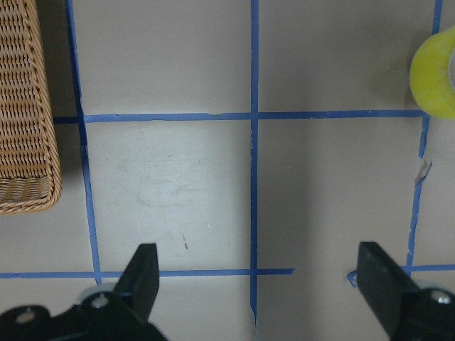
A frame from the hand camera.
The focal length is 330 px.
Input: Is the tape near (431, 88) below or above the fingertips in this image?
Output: The tape near (431, 88) appears above the fingertips in the image.
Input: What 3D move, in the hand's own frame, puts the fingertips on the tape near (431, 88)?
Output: About 21.2 cm right, 8.4 cm up and 25.0 cm forward.
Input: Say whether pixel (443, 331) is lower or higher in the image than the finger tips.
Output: In the image, pixel (443, 331) appears lower than the finger tips.
